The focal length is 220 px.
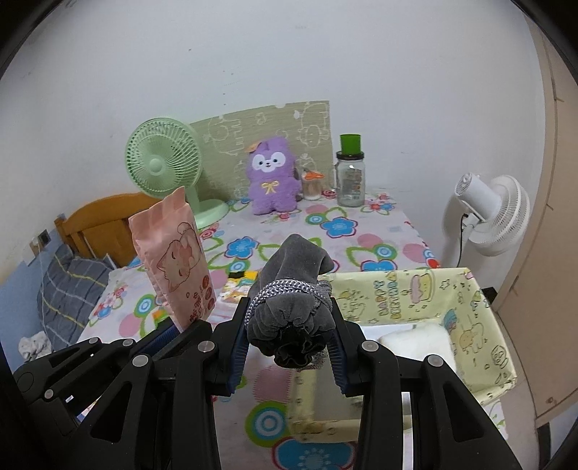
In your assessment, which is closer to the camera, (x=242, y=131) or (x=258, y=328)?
(x=258, y=328)

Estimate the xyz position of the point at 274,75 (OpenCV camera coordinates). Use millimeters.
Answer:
(-35, -486, 490)

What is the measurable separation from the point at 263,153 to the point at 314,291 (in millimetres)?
560

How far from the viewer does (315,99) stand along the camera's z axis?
528 mm

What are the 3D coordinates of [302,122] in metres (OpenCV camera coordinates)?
(0.044, -0.363, 0.570)

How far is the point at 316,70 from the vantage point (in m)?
0.475

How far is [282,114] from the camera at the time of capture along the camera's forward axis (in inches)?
22.03

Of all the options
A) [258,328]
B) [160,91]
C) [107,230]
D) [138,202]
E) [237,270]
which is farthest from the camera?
[107,230]

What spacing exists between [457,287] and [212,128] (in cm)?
71.0

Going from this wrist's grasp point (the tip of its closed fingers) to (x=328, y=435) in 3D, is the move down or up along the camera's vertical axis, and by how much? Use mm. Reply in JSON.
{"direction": "down", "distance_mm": 83}

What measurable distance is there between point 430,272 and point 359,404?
158 mm

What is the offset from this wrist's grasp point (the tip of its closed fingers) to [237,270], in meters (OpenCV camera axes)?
(-0.094, 0.006, 0.280)

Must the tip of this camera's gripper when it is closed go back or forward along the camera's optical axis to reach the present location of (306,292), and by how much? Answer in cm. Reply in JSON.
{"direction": "back", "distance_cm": 3.9}

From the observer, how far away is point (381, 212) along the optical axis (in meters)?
0.522

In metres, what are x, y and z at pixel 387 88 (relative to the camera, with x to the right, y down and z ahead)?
(0.293, -0.465, 0.479)

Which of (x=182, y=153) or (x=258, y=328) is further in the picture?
(x=182, y=153)

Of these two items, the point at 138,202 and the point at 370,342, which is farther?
the point at 138,202

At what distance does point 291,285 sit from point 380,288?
6.43 inches

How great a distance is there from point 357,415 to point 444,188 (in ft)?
2.530

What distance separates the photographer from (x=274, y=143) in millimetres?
583

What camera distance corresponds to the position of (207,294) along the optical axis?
129mm

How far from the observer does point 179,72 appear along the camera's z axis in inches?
18.40

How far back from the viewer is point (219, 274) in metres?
0.406

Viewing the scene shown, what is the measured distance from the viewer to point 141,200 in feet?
2.267

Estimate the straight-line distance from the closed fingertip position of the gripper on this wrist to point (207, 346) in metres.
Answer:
0.063

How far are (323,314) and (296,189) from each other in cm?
52.2

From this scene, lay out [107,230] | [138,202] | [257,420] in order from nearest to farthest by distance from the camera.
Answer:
[257,420], [138,202], [107,230]
